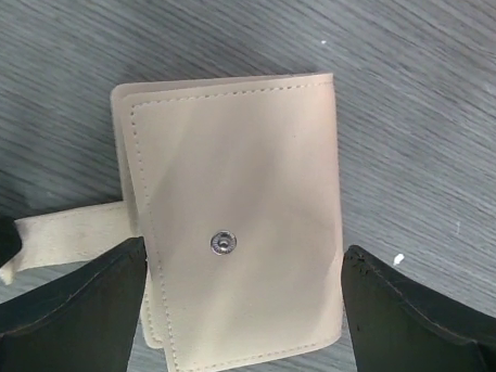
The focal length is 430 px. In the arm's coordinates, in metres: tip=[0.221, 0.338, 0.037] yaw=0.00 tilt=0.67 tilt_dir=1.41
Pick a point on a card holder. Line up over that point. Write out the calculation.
Card holder: at (228, 159)
Spot straight below the gripper: (242, 253)
Gap right in the picture ~ -0.005 m
Gap up in the picture ~ 0.034 m
Picture right, in the arm's axes = (cos(yaw), sin(yaw)) = (cos(0.00), sin(0.00)) = (1.000, 0.000)
Picture up, in the arm's axes = (-sin(yaw), cos(yaw)) = (0.000, 1.000)
Move = gap right * picture right + gap up * picture up = -0.005 * (1.000, 0.000) + 0.034 * (0.000, 1.000) = (-0.005, 0.034) m
Goal = tip + move = (0.221, 0.338) + (-0.005, 0.034) = (0.216, 0.372) m
Length of the move = sqrt((-0.005)**2 + 0.034**2) = 0.034 m
Lined up to begin with (within 0.02 m)? 0.034 >= 0.02, so no
